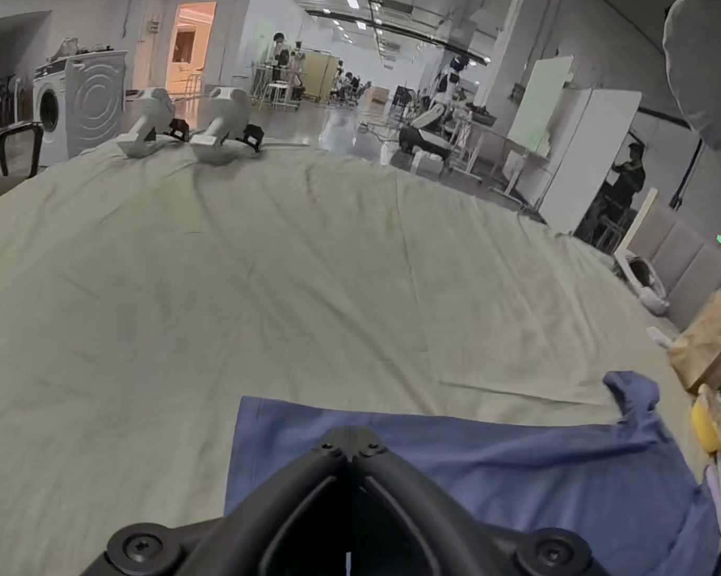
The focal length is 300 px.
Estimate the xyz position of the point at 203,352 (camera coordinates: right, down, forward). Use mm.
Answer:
(-128, 52, 219)

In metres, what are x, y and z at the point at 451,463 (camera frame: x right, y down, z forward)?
(0.068, 0.130, 0.191)

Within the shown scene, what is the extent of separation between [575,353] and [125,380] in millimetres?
534

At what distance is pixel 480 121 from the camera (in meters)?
3.42

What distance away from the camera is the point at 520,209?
3169 mm

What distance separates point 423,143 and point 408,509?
3.89 meters

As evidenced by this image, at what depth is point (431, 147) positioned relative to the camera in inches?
134.17

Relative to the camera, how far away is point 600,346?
1.323 ft

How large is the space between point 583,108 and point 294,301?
390.3 centimetres

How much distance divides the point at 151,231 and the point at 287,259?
0.627 feet

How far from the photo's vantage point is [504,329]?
1.173 feet

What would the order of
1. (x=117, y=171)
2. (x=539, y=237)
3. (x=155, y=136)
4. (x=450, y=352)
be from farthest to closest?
(x=539, y=237), (x=155, y=136), (x=117, y=171), (x=450, y=352)

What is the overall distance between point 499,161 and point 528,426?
5516 millimetres

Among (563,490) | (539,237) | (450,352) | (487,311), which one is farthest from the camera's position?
(539,237)

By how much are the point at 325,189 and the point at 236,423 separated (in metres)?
0.48

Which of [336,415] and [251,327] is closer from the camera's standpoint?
[336,415]

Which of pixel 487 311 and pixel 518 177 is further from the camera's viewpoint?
pixel 518 177

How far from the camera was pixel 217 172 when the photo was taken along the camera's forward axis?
20.44 inches

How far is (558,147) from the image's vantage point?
9.368 ft

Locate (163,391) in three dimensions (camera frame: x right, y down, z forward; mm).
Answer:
(-147, 76, 182)

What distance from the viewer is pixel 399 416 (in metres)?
0.22

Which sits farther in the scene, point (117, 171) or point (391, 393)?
point (117, 171)

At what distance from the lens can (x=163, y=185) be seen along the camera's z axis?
430 millimetres
